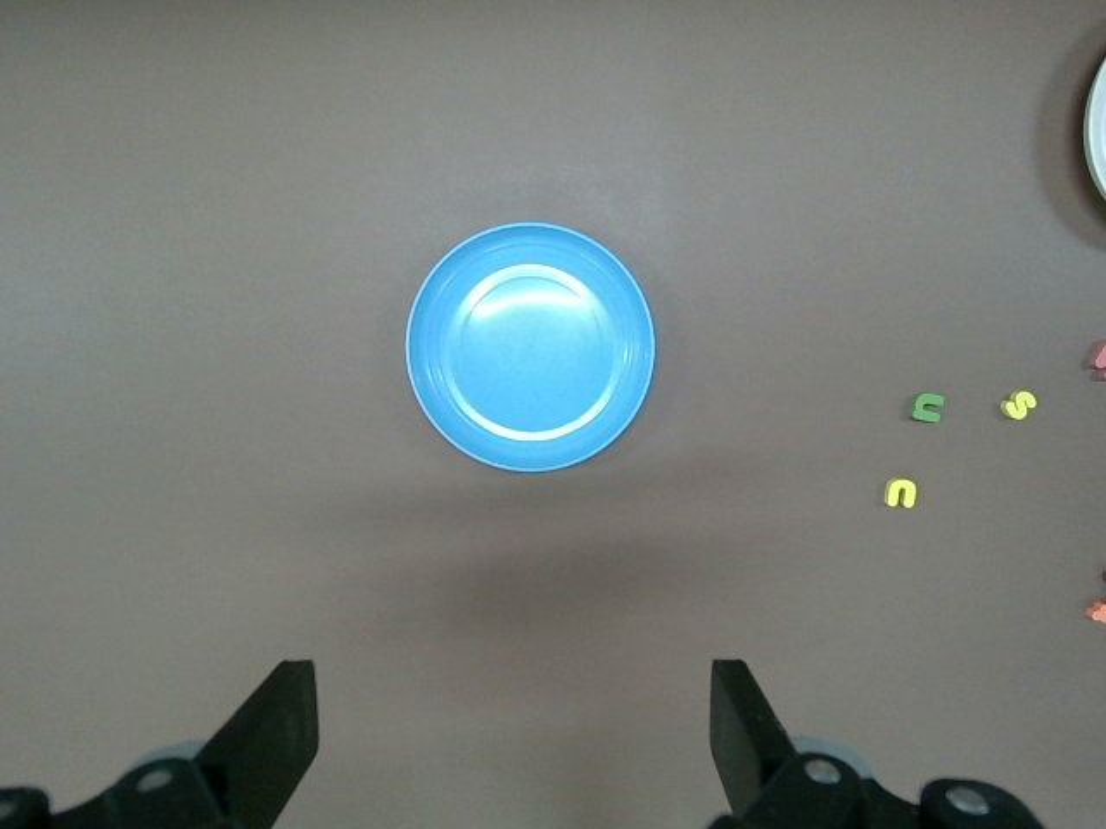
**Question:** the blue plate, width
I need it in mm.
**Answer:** 199 mm

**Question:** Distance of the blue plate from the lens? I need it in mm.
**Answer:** 548 mm

